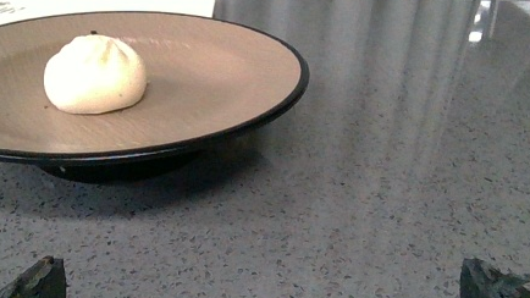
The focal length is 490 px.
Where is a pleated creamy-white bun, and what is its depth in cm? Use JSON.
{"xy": [97, 75], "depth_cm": 26.5}
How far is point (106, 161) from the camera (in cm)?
19.5
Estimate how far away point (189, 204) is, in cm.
24.5
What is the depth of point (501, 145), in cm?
30.4
